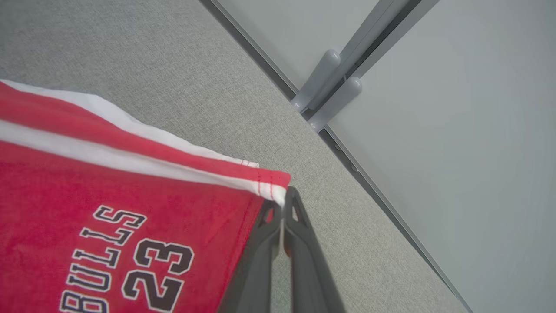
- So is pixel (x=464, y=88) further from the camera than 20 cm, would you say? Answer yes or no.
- Yes.
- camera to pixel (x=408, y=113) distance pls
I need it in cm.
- Roughly 41.1 cm.
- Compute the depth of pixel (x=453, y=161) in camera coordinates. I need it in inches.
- Roughly 15.8 in.
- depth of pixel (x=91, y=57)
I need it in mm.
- Roughly 169 mm.
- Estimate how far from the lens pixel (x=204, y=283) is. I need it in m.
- Roughly 0.129 m.
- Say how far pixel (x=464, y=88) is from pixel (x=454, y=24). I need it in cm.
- Roughly 9.3 cm.
